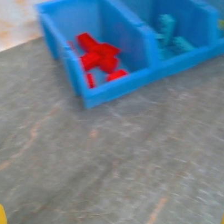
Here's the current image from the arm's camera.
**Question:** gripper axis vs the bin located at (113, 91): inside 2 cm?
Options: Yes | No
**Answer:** No

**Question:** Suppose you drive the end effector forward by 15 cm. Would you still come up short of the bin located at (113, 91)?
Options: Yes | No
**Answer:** Yes

